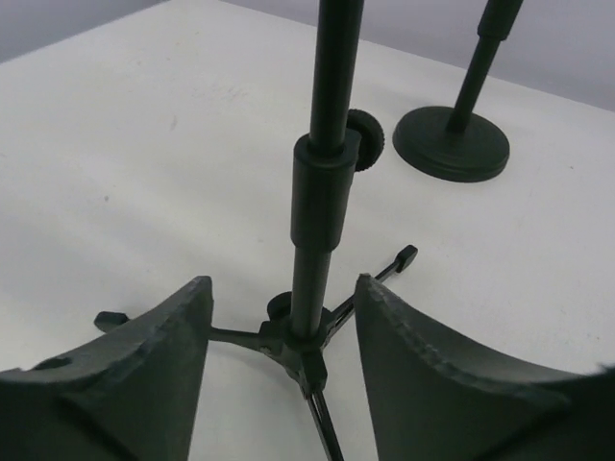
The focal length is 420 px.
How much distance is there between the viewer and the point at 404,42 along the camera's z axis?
593 millimetres

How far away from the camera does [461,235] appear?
334 mm

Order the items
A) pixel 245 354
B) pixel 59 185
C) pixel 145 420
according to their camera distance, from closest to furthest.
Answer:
pixel 145 420, pixel 245 354, pixel 59 185

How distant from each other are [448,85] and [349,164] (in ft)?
1.479

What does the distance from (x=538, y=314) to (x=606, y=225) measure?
5.20 inches

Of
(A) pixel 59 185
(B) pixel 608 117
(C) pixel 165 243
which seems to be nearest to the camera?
(C) pixel 165 243

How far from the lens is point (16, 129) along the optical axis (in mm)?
392

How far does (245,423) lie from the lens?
221 millimetres

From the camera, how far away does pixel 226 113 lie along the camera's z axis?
43.6 cm

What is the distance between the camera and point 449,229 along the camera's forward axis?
13.33 inches

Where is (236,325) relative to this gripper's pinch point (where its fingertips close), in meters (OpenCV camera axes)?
(-0.037, 0.041, 0.113)

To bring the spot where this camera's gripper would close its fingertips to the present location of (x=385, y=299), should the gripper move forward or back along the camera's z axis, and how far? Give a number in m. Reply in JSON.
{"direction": "back", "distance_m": 0.034}

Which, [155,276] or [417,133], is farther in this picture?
[417,133]

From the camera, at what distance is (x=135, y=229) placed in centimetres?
31.2

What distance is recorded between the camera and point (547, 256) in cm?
32.5

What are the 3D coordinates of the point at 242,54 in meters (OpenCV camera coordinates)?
(-0.086, -0.231, 0.540)

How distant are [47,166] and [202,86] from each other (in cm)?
19.3

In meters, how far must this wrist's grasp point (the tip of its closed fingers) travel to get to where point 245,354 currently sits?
0.118

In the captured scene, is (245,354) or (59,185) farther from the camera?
(59,185)

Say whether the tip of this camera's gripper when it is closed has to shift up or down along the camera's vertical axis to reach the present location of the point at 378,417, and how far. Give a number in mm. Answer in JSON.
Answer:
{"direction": "down", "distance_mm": 32}

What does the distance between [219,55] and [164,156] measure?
0.223 meters

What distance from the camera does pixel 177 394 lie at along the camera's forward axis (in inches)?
3.86

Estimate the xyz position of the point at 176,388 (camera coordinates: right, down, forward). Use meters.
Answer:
(-0.031, 0.038, 0.097)

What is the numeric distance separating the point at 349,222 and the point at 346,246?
1.06 inches

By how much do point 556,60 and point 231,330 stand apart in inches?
20.39

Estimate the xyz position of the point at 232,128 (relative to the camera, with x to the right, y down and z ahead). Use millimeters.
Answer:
(-77, -104, 417)

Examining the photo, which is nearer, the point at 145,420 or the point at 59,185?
the point at 145,420
